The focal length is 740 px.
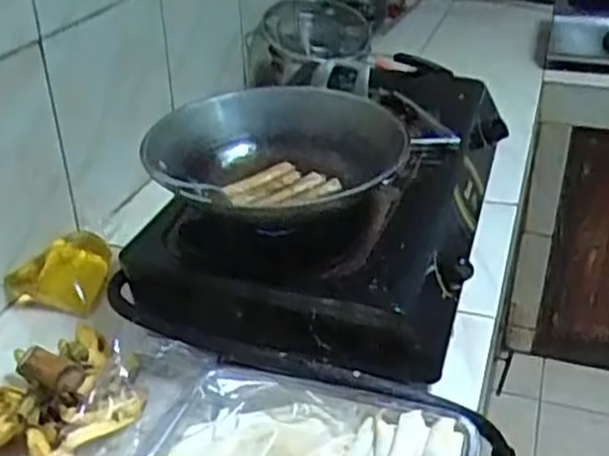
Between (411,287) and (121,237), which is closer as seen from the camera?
(411,287)

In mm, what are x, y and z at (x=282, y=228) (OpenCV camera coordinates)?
(-23, 1, 782)

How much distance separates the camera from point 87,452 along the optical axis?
723 millimetres

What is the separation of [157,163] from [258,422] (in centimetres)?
29.4

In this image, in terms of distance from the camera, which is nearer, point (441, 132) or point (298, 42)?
point (441, 132)

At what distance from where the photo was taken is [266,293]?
79.3 cm

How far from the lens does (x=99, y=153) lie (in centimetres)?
109.8

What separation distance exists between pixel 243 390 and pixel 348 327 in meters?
0.130

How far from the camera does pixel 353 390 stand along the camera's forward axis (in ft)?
2.484

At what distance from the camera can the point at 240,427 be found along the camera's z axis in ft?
2.453

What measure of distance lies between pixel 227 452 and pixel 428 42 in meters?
1.708

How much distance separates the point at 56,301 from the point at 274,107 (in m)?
0.366

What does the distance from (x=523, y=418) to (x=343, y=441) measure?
117.4 centimetres

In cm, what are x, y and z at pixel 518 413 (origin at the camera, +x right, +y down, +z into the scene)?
(52.3, 45.2, 178.7)

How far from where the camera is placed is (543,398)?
183.4 cm

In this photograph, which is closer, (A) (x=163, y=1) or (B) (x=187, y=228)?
(B) (x=187, y=228)

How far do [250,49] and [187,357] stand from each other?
2.572 ft

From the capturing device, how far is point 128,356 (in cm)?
80.2

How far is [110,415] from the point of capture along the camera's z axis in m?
0.731

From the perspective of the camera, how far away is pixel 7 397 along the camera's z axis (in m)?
0.785

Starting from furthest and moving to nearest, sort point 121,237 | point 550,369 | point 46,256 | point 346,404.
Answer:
point 550,369, point 121,237, point 46,256, point 346,404

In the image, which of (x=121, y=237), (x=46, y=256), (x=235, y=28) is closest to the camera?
(x=46, y=256)

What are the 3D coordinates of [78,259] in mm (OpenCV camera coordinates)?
(-291, 41, 967)
